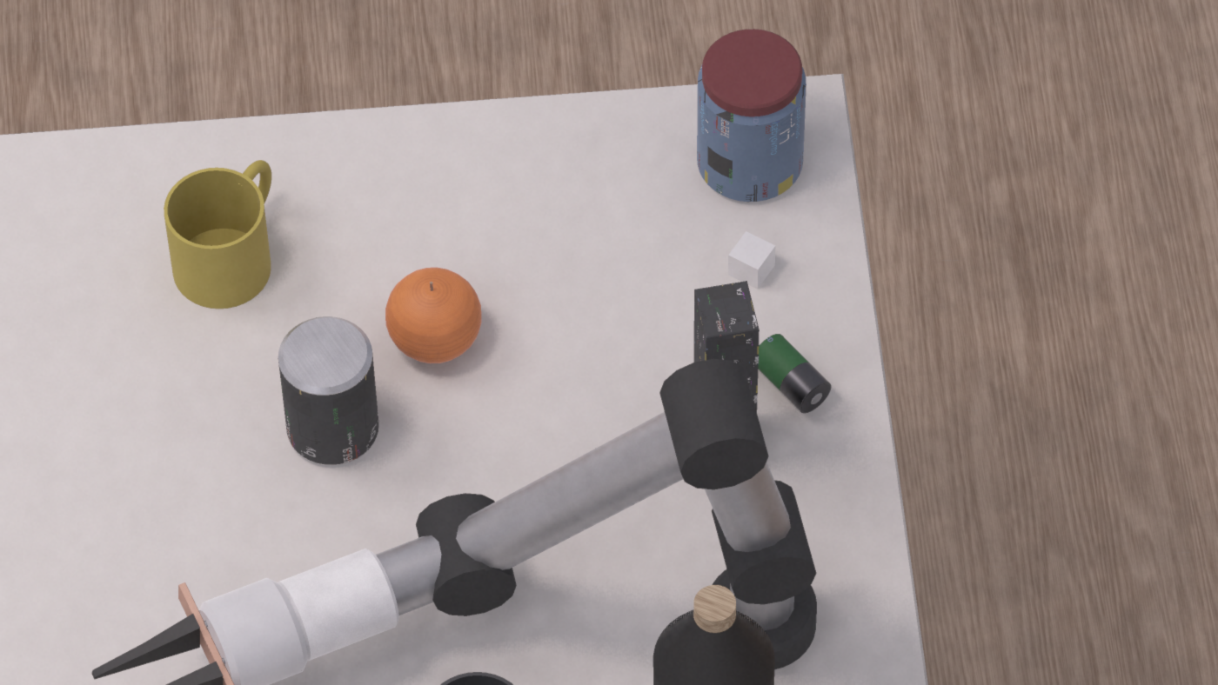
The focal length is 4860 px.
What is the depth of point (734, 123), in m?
3.919
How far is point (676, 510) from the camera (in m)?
3.843
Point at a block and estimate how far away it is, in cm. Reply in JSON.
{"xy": [752, 260], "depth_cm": 394.4}
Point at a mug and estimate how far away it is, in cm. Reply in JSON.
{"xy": [219, 235], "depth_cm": 399.3}
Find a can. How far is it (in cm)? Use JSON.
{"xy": [329, 390], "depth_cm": 378.0}
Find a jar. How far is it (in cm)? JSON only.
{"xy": [751, 116], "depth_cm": 391.2}
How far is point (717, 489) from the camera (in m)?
3.565
